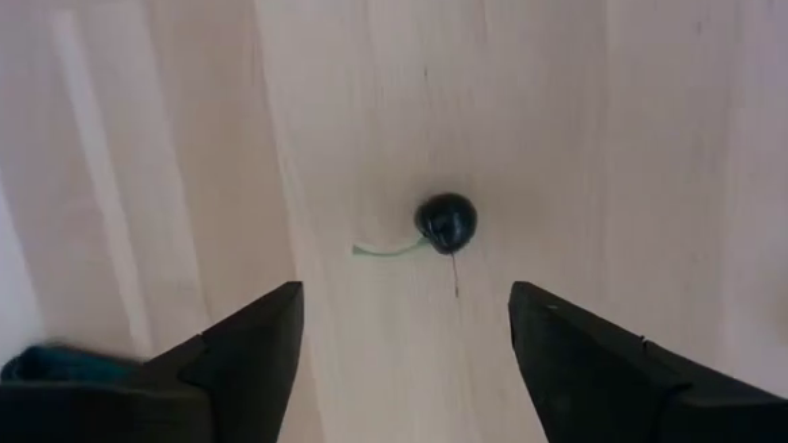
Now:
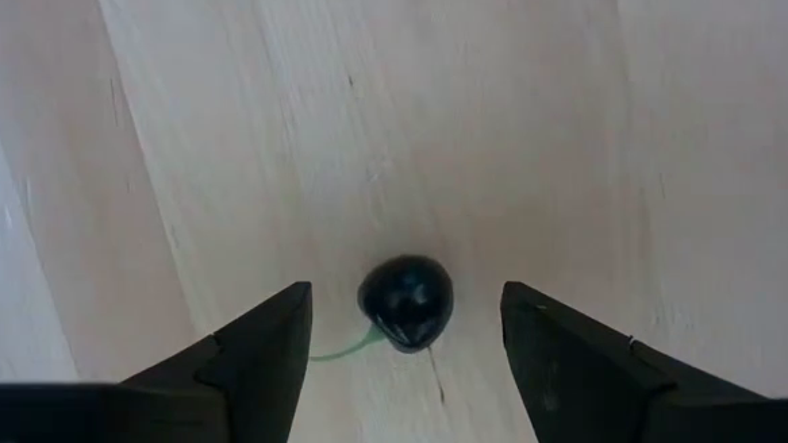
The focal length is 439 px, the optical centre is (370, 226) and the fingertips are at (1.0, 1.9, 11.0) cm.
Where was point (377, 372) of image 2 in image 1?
[419, 268]
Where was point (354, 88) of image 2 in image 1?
[427, 77]
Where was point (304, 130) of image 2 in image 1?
[388, 95]
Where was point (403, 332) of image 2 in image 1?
[443, 239]
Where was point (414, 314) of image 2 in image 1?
[451, 229]
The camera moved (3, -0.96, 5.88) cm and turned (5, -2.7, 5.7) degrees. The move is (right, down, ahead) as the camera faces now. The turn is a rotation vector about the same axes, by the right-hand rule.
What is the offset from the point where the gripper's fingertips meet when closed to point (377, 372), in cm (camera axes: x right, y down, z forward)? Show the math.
In image 1: (419, 268)
Lens distortion: small
Without the rotation = (419, 268) rotated by (-5, 2.7, -5.7) degrees = (447, 301)
Parallax in y = 301 - 372 = -71 px
Pixels from centre = 301 - 226 = 75 px
Depth = (focal length × move down - pixels from centre × move ahead) / parallax = (439 × (-0.96) - 75 × 5.88) / (-71) = (-421.44 - 441) / (-71) = -862.44 / (-71) = 12.1 cm
Right of the camera = (x - centre x) × depth / focal length = (377 - 370) × 12.1 / 439 = 0.2 cm
Down from the camera = (y - centre y) × depth / focal length = (372 - 226) × 12.1 / 439 = 4.0 cm
From the fingertips = (right, down, depth) - fingertips = (0.2, 4.0, 12.1) - (1.0, 1.9, 11.0) = (-0.8, 2.1, 1.1) cm
Would the fingertips close on that exact spot? no
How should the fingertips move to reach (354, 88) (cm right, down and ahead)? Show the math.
In image 1: (427, 77)
Lens distortion: small
Without the rotation = (427, 77) rotated by (-5, 2.7, -5.7) degrees = (433, 112)
Parallax in x = 433 - 354 = 79 px
Pixels from centre = 433 - 370 = 63 px
Depth = (focal length × move right - pixels from centre × move ahead) / parallax = (439 × 3 - 63 × 5.88) / 79 = (1317 - 370.44) / 79 = 946.56 / 79 = 12.0 cm
Right of the camera = (x - centre x) × depth / focal length = (354 - 370) × 12.0 / 439 = -0.4 cm
Down from the camera = (y - centre y) × depth / focal length = (88 - 226) × 12.0 / 439 = -3.8 cm
From the fingertips = (right, down, depth) - fingertips = (-0.4, -3.8, 12.0) - (1.0, 1.9, 11.0) = (-1.4, -5.7, 1.0) cm
Would the fingertips close on that exact spot? no
